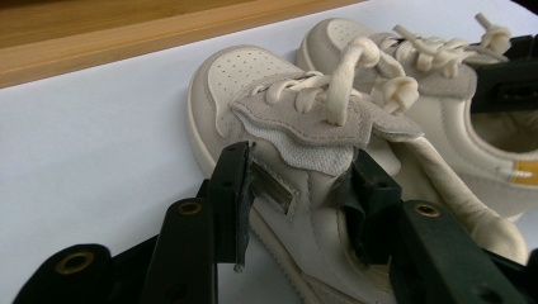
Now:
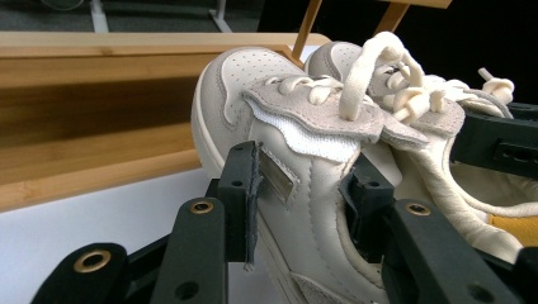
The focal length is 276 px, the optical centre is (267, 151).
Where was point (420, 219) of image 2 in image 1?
on the gripper
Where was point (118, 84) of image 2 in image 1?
out of view
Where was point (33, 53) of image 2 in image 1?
out of view
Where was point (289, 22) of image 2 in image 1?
out of view
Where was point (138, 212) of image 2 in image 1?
[109, 102]
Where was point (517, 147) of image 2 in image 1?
moved
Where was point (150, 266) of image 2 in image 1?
on the gripper
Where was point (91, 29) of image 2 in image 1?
out of view
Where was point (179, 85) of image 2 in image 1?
out of view
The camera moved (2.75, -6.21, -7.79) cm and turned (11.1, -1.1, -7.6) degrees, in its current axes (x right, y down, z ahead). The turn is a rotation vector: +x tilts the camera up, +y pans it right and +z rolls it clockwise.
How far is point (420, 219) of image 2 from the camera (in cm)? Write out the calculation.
Match in image 1: it moves with the camera, so can't triangulate
Depth by eye ≈ 6.6 cm
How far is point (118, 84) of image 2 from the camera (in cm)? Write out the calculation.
Match in image 1: out of view, so can't triangulate
Depth by eye ≈ 33.1 cm
